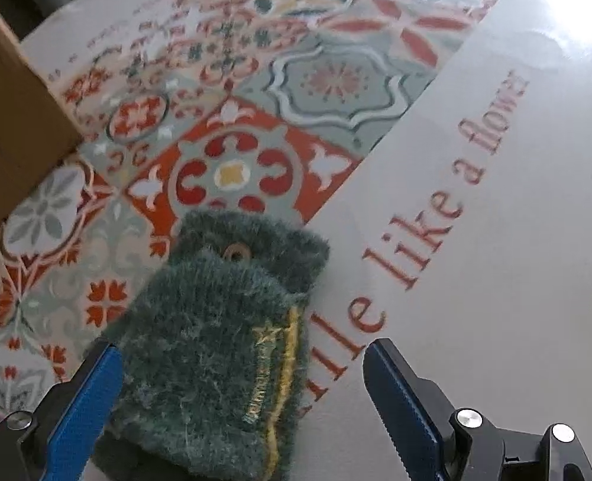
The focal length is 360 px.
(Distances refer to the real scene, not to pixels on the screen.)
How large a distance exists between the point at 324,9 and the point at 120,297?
26.6 cm

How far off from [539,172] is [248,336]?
0.172m

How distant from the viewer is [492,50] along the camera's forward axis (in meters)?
0.215

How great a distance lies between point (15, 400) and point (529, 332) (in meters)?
0.256

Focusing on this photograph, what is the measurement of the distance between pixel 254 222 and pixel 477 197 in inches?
4.29

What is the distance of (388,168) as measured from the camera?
6.94 inches

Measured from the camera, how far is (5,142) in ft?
0.555

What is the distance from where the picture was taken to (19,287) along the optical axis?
173 mm

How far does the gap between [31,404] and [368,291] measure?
0.178 meters

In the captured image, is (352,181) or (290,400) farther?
(352,181)

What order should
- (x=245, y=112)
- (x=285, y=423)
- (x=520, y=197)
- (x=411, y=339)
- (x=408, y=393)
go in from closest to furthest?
(x=408, y=393), (x=285, y=423), (x=411, y=339), (x=520, y=197), (x=245, y=112)

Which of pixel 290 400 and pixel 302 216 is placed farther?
pixel 302 216

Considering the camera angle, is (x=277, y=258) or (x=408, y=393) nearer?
(x=408, y=393)

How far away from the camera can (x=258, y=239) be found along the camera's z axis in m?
0.139

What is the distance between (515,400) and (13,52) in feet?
1.004

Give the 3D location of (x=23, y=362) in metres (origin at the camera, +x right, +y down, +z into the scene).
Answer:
(-0.146, 0.068, 0.150)

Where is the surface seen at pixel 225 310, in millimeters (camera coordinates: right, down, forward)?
(-24, 24, 123)

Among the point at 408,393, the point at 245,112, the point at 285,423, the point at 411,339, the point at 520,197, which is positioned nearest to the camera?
the point at 408,393

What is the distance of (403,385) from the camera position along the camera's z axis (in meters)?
0.089

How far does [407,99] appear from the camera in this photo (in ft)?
0.647

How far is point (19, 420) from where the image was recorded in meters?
0.058

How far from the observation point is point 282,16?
10.28 inches

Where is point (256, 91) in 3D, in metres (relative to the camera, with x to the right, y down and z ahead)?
(-0.023, -0.094, 0.216)
